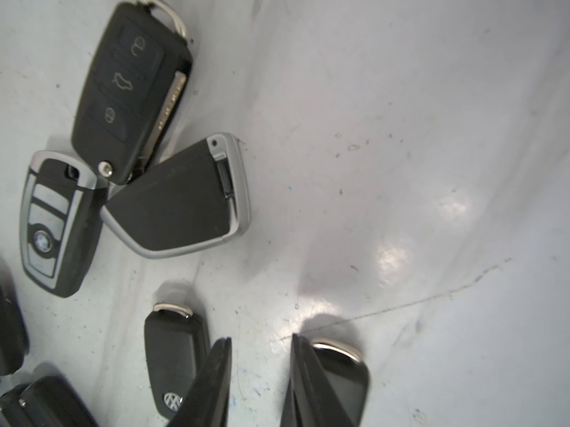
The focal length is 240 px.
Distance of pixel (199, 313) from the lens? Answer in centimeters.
12.7 centimeters
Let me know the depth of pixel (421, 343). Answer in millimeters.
109 millimeters
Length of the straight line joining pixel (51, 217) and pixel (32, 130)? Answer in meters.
0.050 meters
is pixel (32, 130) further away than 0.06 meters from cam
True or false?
true
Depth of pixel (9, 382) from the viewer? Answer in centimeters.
17.9 centimeters
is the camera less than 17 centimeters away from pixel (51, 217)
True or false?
true
